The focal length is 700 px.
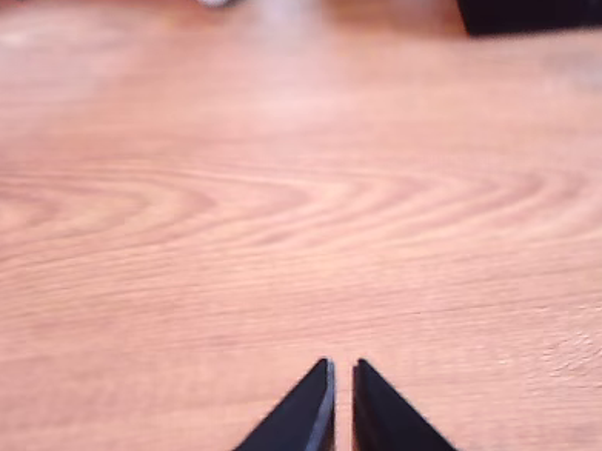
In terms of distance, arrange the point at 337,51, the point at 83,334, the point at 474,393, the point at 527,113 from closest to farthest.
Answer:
the point at 474,393, the point at 83,334, the point at 527,113, the point at 337,51

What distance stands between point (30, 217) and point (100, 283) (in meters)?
0.06

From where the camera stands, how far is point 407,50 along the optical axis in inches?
13.53

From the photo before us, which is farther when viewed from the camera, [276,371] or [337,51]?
[337,51]

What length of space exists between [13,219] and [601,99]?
10.00 inches

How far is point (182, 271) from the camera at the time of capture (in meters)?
0.26

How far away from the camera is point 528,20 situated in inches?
13.05

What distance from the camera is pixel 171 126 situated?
0.33 meters

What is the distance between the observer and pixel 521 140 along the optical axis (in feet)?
0.94

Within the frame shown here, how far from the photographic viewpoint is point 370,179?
0.28 m

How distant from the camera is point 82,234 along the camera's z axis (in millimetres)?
286

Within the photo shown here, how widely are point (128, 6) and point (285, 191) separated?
192mm

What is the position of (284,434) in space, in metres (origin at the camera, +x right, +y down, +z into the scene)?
(-0.002, 0.030, 0.099)

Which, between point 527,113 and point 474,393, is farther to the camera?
point 527,113

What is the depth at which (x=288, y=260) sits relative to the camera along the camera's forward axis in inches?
10.24

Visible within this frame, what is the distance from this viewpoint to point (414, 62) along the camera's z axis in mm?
337

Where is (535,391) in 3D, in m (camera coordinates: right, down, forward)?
(0.071, 0.051, 0.210)

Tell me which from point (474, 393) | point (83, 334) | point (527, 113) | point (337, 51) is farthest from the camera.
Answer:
point (337, 51)

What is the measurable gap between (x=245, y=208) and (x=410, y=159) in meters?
0.07

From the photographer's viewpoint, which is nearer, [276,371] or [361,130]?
[276,371]

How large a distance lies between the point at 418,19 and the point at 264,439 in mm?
305

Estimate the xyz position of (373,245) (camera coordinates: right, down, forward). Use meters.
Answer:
(0.027, 0.007, 0.259)

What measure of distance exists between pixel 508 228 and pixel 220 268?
108 mm
